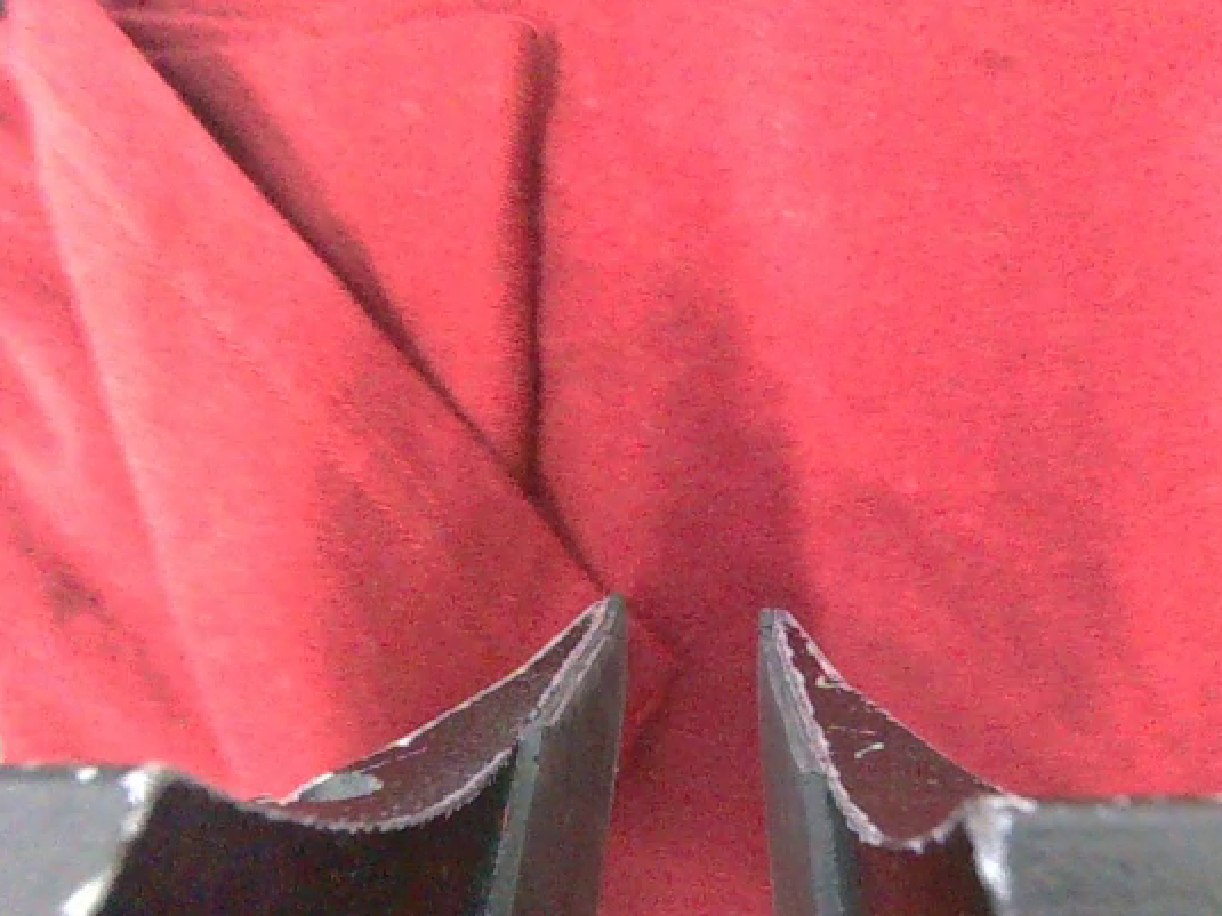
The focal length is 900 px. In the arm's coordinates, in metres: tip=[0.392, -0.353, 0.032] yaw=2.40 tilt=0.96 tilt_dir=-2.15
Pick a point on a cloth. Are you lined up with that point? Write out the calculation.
Cloth: at (990, 318)
Going straight down, the gripper lands at: (710, 626)
Error right in the picture ≈ 0.049 m
Error up in the picture ≈ 0.054 m
Picture right, in the arm's axes = (cos(yaw), sin(yaw)) = (cos(2.40), sin(2.40)) = (-0.737, 0.675)
Picture up, in the arm's axes = (-sin(yaw), cos(yaw)) = (-0.675, -0.737)
Move = error right × picture right + error up × picture up = 0.049 × (-0.737, 0.675) + 0.054 × (-0.675, -0.737) = (-0.073, -0.007) m
Target = tip + move = (0.392, -0.353) + (-0.073, -0.007) = (0.319, -0.360) m
Distance to move = √((-0.073)² + (-0.007)²) = 0.073 m
Lined up (within 0.02 m)? 0.073 ≥ 0.02, so no
